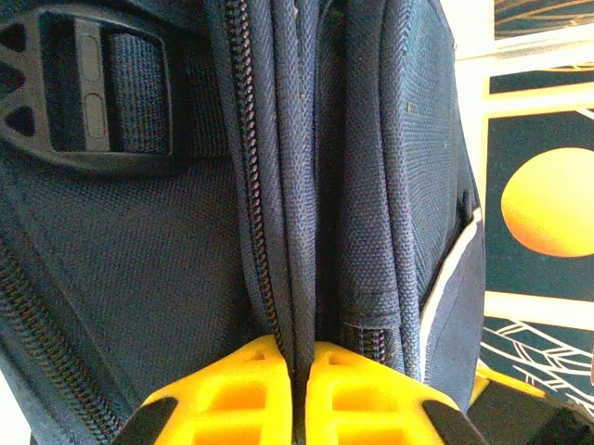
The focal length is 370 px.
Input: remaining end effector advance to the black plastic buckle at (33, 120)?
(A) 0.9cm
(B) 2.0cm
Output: A
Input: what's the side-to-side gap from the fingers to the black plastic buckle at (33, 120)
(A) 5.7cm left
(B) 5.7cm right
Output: A
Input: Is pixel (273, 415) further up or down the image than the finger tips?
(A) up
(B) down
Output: B
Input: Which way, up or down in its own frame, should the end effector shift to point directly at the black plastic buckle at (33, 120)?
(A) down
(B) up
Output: B
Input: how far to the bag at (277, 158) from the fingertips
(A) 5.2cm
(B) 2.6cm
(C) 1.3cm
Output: A
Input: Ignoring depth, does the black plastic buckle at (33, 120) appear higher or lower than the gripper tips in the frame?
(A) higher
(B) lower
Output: A
